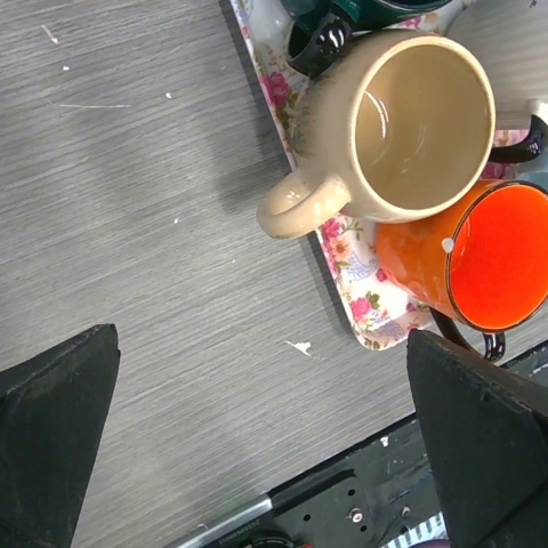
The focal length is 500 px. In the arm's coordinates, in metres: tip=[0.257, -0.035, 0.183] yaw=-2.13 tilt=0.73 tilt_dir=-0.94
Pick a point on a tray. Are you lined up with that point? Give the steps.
Tray: at (381, 308)
Going straight down, the gripper lands at: (178, 252)
Error right in the image: about 0.148 m
Error up in the image: about -0.049 m
Image right, in the arm's axes = (cos(yaw), sin(yaw)) = (cos(-2.13), sin(-2.13)) = (-0.531, -0.848)
Image up, in the arm's axes = (-sin(yaw), cos(yaw)) = (0.848, -0.531)
Move = error right * image right + error up * image up = 0.148 * (-0.531, -0.848) + (-0.049) * (0.848, -0.531) = (-0.120, -0.099) m
Goal = tip + move = (0.257, -0.035) + (-0.120, -0.099) = (0.137, -0.134) m
Length of the move = sqrt((-0.120)^2 + (-0.099)^2) = 0.156 m
Lined up (within 0.02 m)? 0.156 >= 0.02, so no
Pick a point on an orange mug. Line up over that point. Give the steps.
Orange mug: at (476, 257)
Going straight down, the gripper lands at: (178, 252)
Error right in the image: about 0.164 m
Error up in the image: about 0.000 m
Image right, in the arm's axes = (cos(yaw), sin(yaw)) = (cos(-2.13), sin(-2.13)) = (-0.531, -0.848)
Image up, in the arm's axes = (-sin(yaw), cos(yaw)) = (0.848, -0.531)
Move = error right * image right + error up * image up = 0.164 * (-0.531, -0.848) + 0.000 * (0.848, -0.531) = (-0.087, -0.139) m
Goal = tip + move = (0.257, -0.035) + (-0.087, -0.139) = (0.170, -0.174) m
Length of the move = sqrt((-0.087)^2 + (-0.139)^2) = 0.164 m
Lined up already (within 0.02 m)? 0.164 >= 0.02, so no
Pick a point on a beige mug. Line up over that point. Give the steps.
Beige mug: at (395, 111)
Going straight down, the gripper lands at: (178, 252)
Error right in the image: about 0.126 m
Error up in the image: about 0.085 m
Image right, in the arm's axes = (cos(yaw), sin(yaw)) = (cos(-2.13), sin(-2.13)) = (-0.531, -0.848)
Image up, in the arm's axes = (-sin(yaw), cos(yaw)) = (0.848, -0.531)
Move = error right * image right + error up * image up = 0.126 * (-0.531, -0.848) + 0.085 * (0.848, -0.531) = (0.005, -0.152) m
Goal = tip + move = (0.257, -0.035) + (0.005, -0.152) = (0.262, -0.187) m
Length of the move = sqrt(0.005^2 + (-0.152)^2) = 0.152 m
Lined up already (within 0.02 m)? 0.152 >= 0.02, so no
